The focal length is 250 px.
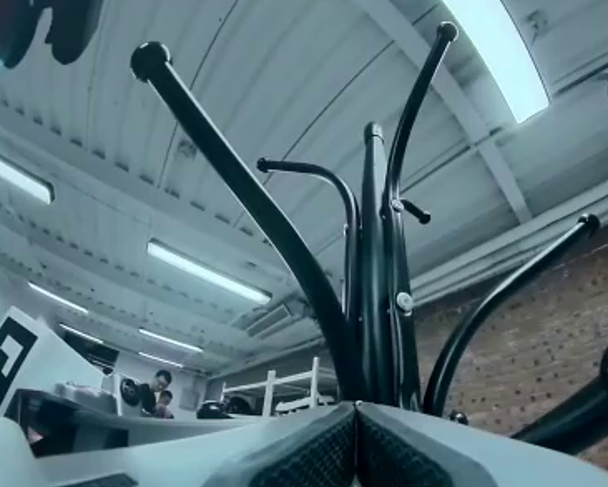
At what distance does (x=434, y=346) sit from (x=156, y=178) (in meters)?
2.751

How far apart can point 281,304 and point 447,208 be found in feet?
7.523

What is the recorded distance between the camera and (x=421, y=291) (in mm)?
1946

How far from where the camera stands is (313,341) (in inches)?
135.50

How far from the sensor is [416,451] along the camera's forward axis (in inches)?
2.54

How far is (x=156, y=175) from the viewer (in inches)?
77.11

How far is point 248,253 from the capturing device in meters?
2.308

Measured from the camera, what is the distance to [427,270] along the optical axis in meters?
2.367

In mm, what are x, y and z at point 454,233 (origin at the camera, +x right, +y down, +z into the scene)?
(1292, -118, 1927)

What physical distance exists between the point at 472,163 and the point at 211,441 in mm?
1884

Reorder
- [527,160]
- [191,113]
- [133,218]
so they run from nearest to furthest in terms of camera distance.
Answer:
[191,113]
[527,160]
[133,218]

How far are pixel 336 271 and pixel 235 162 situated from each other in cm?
257.8

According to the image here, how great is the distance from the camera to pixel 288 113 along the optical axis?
1470mm

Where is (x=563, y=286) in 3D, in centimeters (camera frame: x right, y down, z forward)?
(179.9, 24.3, 115.2)

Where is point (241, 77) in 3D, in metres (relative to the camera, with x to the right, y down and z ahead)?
(-0.378, -0.940, 1.338)

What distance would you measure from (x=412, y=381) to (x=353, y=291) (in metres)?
0.075

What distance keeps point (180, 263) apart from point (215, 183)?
2.520ft

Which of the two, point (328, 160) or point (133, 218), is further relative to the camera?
point (133, 218)

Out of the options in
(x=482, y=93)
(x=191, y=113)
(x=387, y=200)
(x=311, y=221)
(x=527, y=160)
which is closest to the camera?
(x=191, y=113)

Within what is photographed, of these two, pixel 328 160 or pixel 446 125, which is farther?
pixel 328 160

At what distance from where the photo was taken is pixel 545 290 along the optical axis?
4.150ft

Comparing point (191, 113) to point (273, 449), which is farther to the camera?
point (191, 113)

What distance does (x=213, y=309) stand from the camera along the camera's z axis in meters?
3.826
